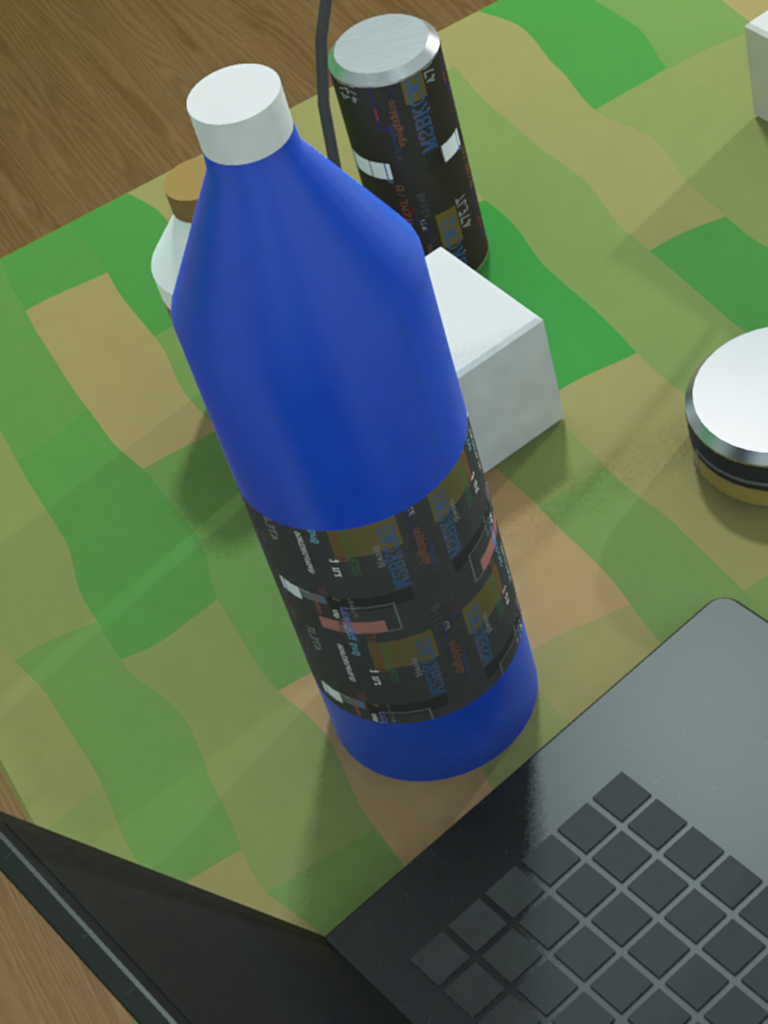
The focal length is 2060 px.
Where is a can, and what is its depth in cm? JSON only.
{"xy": [409, 131], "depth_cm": 95.4}
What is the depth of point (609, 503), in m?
0.910
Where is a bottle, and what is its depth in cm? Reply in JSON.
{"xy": [349, 441], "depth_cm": 68.9}
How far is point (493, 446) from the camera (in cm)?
93.0
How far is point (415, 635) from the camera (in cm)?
76.4
